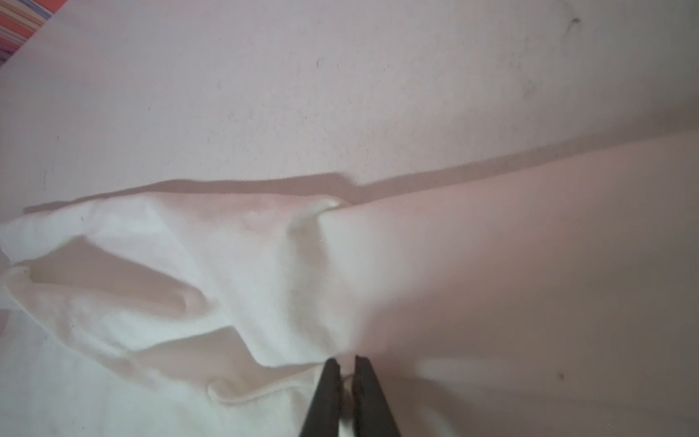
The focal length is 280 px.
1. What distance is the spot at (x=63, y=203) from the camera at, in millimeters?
276 mm.
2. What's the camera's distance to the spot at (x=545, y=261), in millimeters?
87 mm.
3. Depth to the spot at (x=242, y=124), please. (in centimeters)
15.5 cm.
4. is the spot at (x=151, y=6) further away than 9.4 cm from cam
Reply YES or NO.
YES.
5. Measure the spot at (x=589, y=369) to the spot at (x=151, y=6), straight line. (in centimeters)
33.8 cm.
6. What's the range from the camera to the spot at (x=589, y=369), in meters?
0.081 m.
